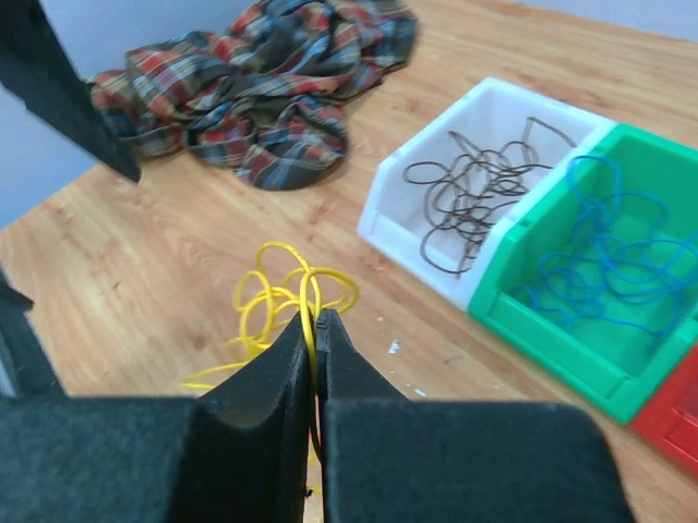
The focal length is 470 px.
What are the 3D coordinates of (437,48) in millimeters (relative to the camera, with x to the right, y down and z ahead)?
(114, -274, 602)

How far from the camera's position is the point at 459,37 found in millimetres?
607

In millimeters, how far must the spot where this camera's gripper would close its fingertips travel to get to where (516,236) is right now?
210

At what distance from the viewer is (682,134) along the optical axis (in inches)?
17.33

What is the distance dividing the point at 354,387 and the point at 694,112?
0.521 m

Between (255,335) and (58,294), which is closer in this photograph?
(255,335)

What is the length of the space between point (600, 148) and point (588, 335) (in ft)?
0.450

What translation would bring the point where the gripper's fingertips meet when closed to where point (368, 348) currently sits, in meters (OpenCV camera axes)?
(0.025, 0.051, 0.229)

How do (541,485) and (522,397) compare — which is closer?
(541,485)

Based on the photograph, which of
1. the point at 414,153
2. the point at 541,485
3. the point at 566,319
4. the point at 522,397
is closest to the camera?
the point at 541,485

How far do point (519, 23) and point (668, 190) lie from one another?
35.3cm

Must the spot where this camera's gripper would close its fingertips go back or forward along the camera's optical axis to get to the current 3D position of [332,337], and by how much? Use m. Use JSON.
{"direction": "back", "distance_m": 0.034}

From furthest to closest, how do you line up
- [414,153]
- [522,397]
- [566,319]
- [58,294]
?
[58,294], [414,153], [566,319], [522,397]

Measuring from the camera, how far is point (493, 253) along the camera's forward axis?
12.84 inches

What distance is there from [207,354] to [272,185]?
0.635ft

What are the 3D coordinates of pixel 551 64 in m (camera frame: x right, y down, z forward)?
(0.232, -0.226, 0.538)

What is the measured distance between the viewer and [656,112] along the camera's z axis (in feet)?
1.516

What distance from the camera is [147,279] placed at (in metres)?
0.470

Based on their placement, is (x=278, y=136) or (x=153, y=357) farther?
(x=278, y=136)

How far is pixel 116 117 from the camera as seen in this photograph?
53.4cm

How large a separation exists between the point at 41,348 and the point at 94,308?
64 millimetres

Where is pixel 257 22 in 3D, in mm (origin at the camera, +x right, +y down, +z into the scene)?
(-111, -292, 566)

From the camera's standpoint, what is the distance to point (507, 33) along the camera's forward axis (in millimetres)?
592

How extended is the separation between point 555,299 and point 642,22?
1.274ft

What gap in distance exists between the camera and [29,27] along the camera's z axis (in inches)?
7.15

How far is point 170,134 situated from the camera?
0.555 m

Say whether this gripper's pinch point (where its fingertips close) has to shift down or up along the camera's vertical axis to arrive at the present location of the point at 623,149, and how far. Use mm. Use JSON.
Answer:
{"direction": "up", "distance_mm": 103}
